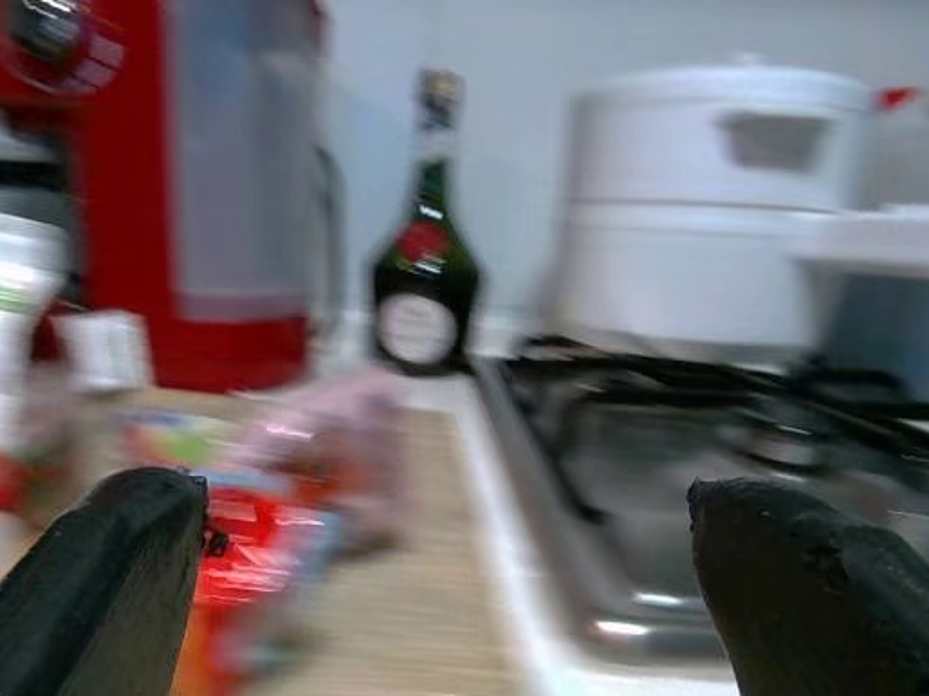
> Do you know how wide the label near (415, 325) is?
My estimate is 6.2 cm.
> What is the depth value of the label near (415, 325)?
Its depth is about 58.2 cm.
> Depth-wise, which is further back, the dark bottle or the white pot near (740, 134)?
The dark bottle is further.
